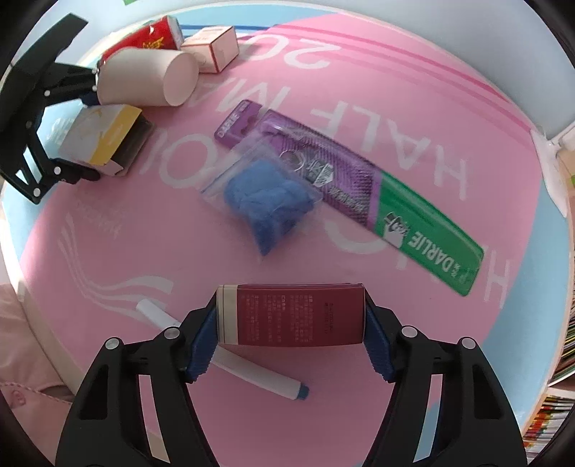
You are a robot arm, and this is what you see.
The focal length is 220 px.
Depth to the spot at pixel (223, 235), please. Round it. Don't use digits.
thirteen centimetres

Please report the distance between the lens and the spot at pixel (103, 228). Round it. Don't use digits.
thirteen centimetres

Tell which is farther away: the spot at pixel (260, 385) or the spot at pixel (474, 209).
the spot at pixel (474, 209)

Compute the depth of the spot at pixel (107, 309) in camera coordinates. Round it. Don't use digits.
twelve centimetres

